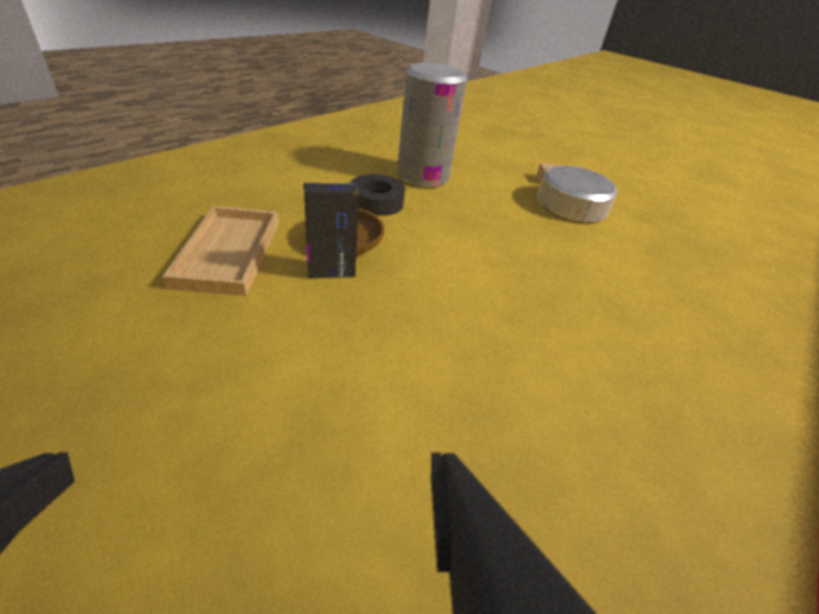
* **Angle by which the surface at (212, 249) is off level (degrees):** 0°
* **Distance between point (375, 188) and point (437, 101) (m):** 0.112 metres
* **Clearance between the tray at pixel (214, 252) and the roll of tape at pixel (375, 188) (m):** 0.082 metres
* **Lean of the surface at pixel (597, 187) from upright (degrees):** 90°
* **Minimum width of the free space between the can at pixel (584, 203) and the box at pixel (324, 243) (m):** 0.253 metres
